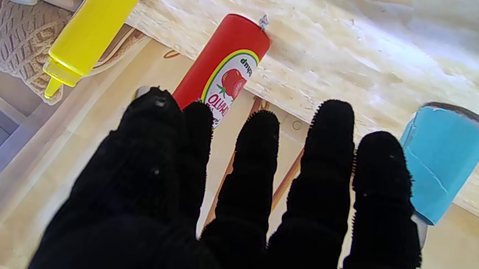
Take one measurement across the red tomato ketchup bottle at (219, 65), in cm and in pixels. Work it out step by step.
Real size: about 4.3 cm
Edges: (200, 53), (245, 83)
Apparent size = sqrt((245 - 200)^2 + (83 - 53)^2) = 54 px
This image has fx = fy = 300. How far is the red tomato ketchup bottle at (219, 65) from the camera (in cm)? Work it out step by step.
Depth = focal length * real size / apparent size = 300 * 4.3 / 54 = 23.9 cm
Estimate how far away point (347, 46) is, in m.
0.191
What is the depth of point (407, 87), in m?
0.193
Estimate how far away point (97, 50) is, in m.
0.337
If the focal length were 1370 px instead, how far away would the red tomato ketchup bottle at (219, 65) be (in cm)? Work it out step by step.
Depth = focal length * real size / apparent size = 1370 * 4.3 / 54 = 109.1 cm
